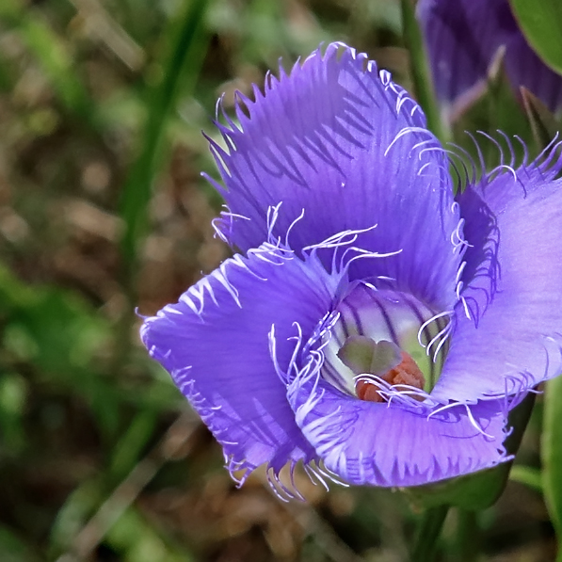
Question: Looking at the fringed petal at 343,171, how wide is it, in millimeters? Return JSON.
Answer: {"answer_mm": 17}

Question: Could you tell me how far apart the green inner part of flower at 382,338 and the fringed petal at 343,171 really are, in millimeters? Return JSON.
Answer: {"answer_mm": 22}

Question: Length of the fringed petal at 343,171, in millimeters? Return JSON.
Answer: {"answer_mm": 24}

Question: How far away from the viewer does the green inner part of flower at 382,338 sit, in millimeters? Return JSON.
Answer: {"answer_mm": 124}

